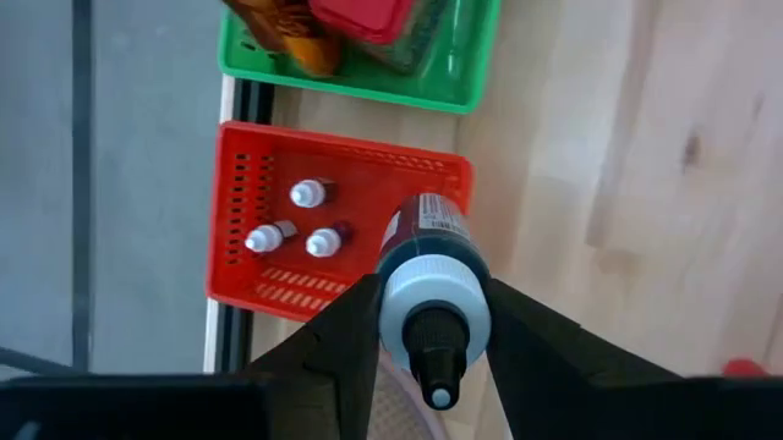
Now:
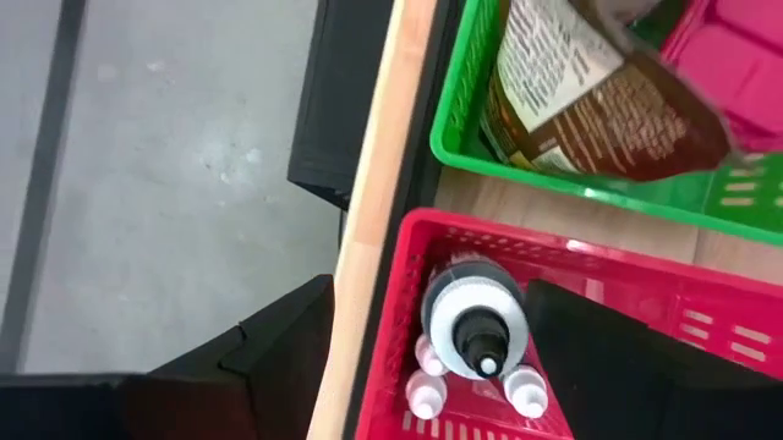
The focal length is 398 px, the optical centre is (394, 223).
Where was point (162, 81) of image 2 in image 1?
[167, 44]
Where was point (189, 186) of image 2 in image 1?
[201, 140]
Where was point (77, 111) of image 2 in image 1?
[100, 81]
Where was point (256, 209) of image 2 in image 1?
hidden
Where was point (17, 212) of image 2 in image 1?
[67, 175]
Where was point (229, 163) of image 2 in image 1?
hidden
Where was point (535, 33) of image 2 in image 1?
out of view
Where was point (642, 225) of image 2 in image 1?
[416, 114]
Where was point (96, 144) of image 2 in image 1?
[120, 110]
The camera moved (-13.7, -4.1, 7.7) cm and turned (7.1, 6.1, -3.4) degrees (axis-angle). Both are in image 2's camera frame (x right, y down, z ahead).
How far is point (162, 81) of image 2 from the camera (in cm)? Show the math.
Same point in image 1: (167, 44)
Lens distortion: small
With the camera's turn undone = (167, 44) rotated by (-7.1, -6.1, 3.4) degrees = (131, 76)
Disparity in x = 131 - 162 = -31 px
Pixels from centre = 131 - 394 = -263 px
Depth = (focal length * move right - pixels from centre * move ahead) / disparity = (398 * (-13.7) - (-263) * 7.7) / (-31) = (-5452.6 - (-2025.1)) / (-31) = -3427.5 / (-31) = 110.6 cm
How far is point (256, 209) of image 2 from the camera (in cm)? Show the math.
Same point in image 1: hidden, so can't triangulate
Estimated depth ≈ 106.3 cm
